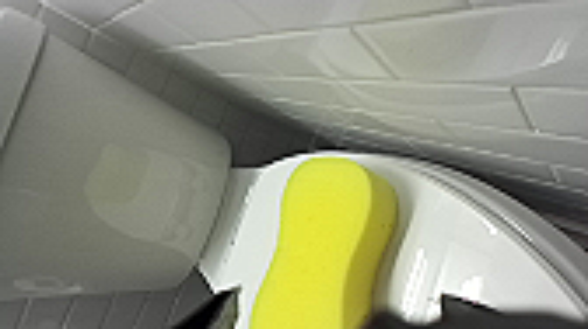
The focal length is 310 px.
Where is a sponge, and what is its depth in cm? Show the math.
Pixel: (327, 236)
Opposite edges: (279, 238), (377, 265)
Size in the image = sqrt((377 - 279)^2 + (265 - 238)^2) = 102 px
True size ≈ 10.6 cm
Distance = focal length * true size / size in the image = 310 * 10.6 / 102 = 32.2 cm
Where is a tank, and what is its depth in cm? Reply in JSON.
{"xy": [106, 183], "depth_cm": 45.8}
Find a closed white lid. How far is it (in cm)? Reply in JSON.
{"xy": [456, 253], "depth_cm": 27.8}
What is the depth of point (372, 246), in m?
0.303
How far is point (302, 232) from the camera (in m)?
0.329
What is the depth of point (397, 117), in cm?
35.1
